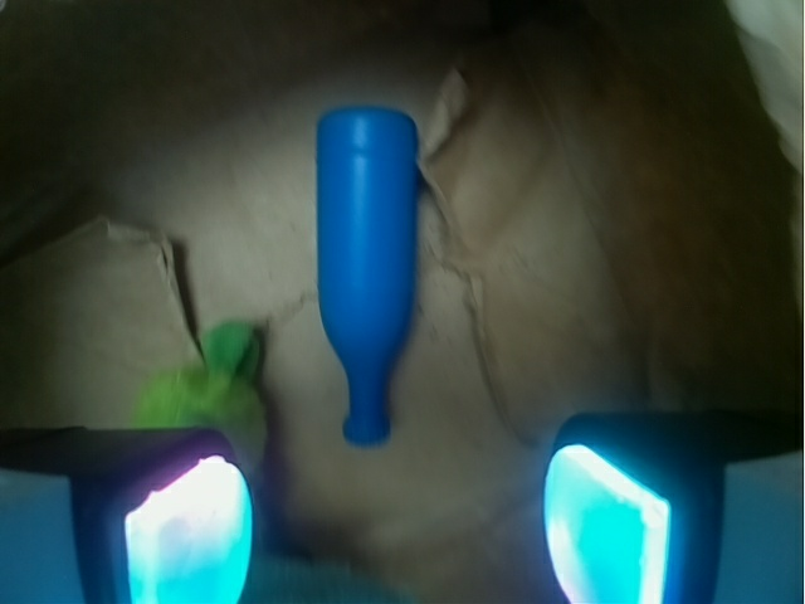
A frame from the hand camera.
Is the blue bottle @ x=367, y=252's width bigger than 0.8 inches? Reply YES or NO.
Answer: YES
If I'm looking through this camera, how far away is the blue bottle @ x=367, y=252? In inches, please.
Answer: 5.2 inches
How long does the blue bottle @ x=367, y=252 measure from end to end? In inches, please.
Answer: 4.4 inches
